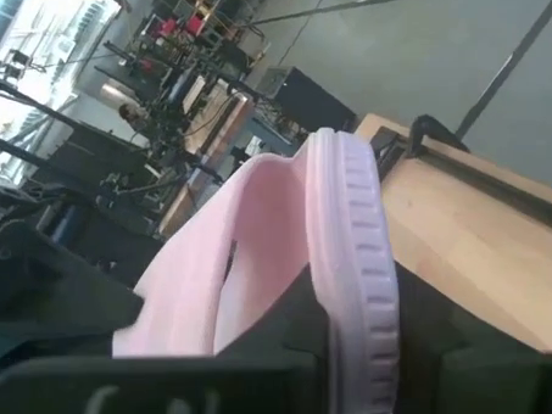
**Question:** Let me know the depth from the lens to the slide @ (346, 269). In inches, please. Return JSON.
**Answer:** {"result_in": 3.2}

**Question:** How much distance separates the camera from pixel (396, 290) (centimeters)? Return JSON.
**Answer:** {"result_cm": 7.8}

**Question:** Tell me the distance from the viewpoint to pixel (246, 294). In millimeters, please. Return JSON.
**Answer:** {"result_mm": 165}

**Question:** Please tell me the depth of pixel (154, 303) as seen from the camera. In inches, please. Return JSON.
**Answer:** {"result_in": 6.4}

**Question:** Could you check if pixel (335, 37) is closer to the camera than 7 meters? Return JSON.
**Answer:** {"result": true}

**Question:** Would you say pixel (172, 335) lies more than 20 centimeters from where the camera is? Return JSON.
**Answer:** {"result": false}

